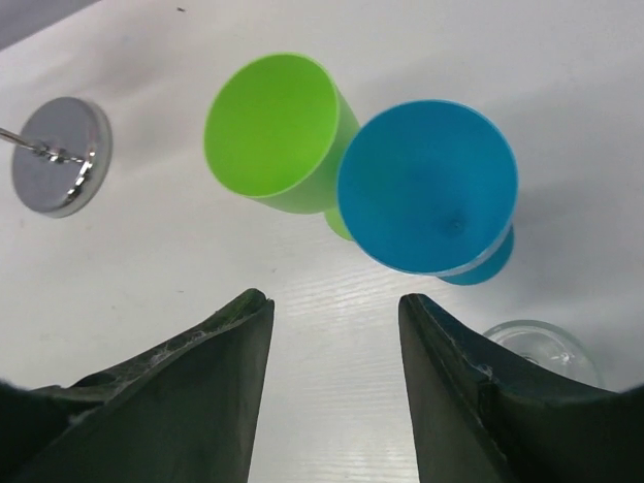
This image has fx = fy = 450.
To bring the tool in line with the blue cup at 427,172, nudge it right.
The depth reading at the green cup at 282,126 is 28.2 centimetres.
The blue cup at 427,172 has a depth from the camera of 26.9 centimetres.
